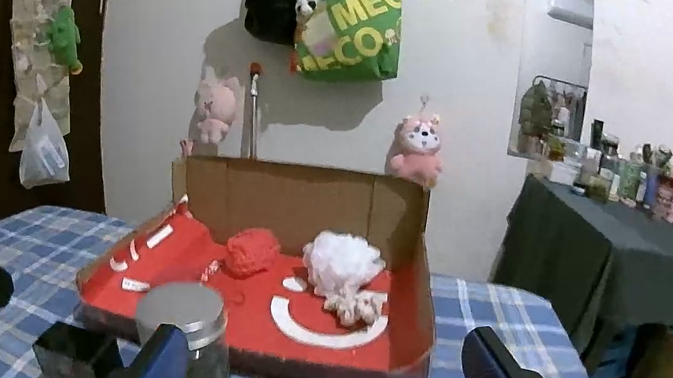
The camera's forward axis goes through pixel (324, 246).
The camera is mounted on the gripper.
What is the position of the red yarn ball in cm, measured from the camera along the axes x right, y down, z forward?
(-9.1, 3.5, 48.7)

